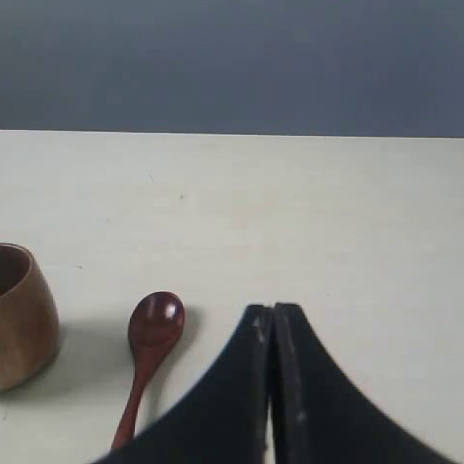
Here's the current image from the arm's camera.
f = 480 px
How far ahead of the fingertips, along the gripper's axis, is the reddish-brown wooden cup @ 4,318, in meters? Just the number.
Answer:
0.143
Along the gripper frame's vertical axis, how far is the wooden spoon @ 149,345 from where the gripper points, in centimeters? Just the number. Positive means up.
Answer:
-13.7
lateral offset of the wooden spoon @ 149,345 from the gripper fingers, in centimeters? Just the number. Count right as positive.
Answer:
-8.7
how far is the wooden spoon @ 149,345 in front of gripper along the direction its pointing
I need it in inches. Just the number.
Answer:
7.3
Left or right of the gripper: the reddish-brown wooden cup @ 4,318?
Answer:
left
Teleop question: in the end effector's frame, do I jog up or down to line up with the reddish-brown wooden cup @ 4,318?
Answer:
down
